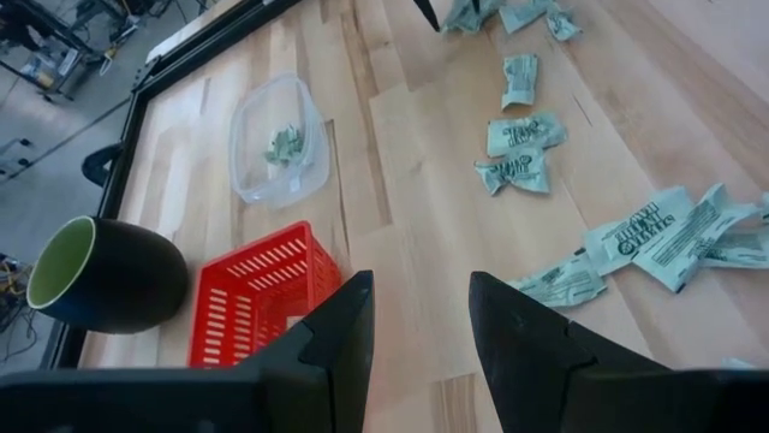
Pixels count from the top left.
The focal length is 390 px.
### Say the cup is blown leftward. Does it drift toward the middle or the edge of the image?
The edge

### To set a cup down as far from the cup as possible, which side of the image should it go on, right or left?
Right

